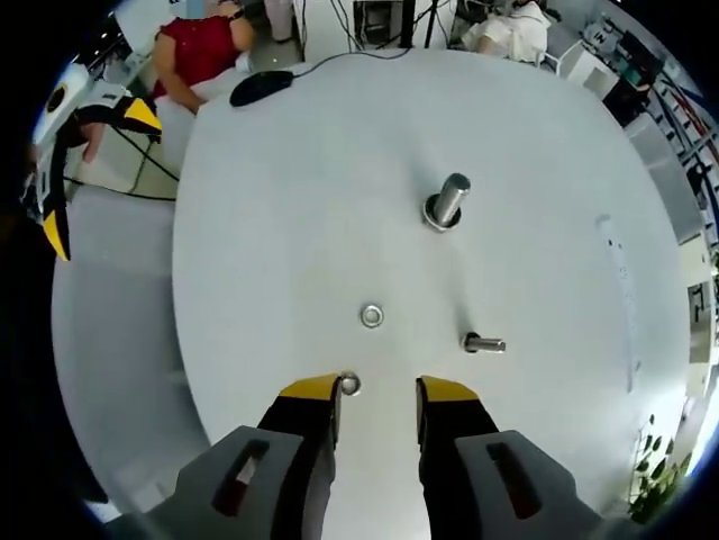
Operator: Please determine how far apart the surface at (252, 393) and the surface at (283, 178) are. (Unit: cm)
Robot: roughly 22.7 centimeters
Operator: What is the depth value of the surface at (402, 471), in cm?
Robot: Maybe 17.1 centimeters.
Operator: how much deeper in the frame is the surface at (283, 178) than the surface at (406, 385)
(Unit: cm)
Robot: It's 4.7 centimeters farther away.
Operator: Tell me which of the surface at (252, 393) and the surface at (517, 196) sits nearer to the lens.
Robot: It looks like the surface at (252, 393) is nearer.
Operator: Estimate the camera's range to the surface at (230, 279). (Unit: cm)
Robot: 21.5 centimeters.
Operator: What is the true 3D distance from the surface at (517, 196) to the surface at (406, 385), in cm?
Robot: About 24.0 centimeters.
